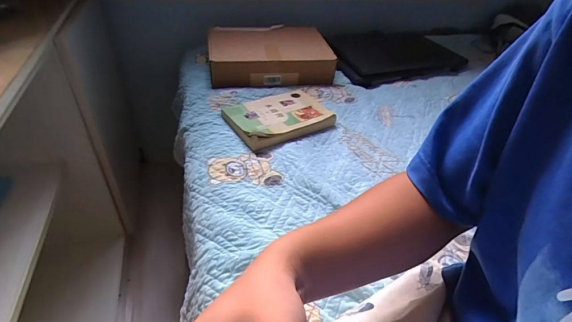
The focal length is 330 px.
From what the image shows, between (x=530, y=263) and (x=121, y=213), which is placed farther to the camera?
(x=121, y=213)

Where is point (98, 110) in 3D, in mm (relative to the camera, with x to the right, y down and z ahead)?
(-726, -194, 1260)

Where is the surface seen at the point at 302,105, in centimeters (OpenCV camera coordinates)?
(4.2, -14.3, 84.3)

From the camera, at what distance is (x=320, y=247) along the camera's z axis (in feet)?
0.835

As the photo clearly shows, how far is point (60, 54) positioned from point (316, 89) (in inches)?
23.85

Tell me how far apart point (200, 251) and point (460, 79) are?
37.89 inches

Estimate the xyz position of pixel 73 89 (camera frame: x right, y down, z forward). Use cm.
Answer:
(-45.9, -15.5, 70.4)

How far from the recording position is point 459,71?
109.5cm

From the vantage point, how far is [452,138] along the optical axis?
314mm

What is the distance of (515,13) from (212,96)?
126.7 cm

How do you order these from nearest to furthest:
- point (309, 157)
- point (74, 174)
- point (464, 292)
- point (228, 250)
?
point (464, 292) < point (228, 250) < point (309, 157) < point (74, 174)

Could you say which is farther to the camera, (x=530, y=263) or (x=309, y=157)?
(x=309, y=157)

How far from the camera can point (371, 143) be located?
77.5 centimetres

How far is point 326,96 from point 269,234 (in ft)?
1.635

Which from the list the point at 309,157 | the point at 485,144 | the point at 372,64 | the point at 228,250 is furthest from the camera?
the point at 372,64

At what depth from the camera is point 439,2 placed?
1.305 meters

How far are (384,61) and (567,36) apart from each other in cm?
116.1

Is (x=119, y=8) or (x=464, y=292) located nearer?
(x=464, y=292)

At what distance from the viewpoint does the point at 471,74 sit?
106.5cm

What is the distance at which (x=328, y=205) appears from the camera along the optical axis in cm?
60.2

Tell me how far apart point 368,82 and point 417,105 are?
161 millimetres

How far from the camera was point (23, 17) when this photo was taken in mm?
681

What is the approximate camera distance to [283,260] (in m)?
0.229
